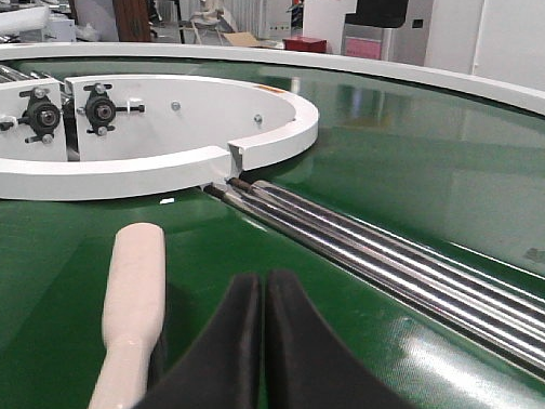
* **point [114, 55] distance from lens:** 1579 mm
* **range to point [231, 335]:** 89 mm
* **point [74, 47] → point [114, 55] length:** 115 mm
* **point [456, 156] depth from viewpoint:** 822 mm
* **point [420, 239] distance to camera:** 565 mm
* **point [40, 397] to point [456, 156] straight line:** 674 mm
